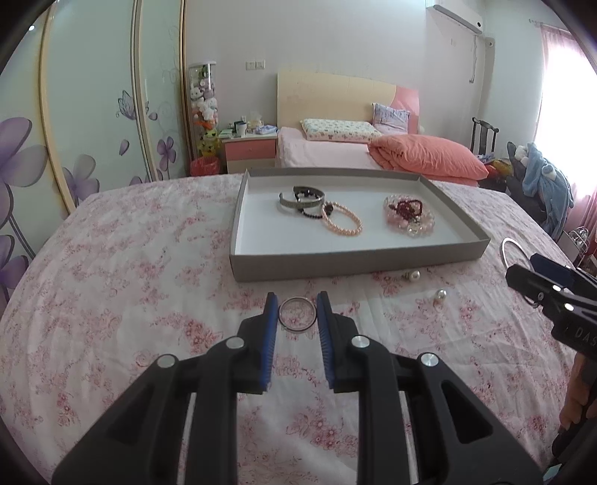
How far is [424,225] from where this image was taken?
286 mm

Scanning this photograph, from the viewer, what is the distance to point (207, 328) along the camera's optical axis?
173 millimetres

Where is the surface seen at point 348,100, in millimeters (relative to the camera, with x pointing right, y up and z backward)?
(482, 1358, -1830)

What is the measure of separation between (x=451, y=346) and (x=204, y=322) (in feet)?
0.727

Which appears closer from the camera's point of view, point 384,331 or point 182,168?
point 384,331

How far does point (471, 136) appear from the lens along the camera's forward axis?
7.084 feet

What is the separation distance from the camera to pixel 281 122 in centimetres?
190.1

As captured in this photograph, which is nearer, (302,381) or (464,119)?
(302,381)

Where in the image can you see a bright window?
[567,94]

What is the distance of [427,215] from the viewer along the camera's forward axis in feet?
0.994

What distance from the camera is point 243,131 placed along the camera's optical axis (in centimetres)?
175.7

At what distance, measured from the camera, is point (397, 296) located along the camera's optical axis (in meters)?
0.206

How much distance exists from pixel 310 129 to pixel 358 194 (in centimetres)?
153.9

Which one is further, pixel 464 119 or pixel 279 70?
pixel 464 119

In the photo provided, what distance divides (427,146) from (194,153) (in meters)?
2.030

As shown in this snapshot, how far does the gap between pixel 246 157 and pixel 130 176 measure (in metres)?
1.010

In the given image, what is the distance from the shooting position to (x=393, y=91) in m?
1.786

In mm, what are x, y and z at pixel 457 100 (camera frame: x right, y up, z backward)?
(1940, 1741, -1857)
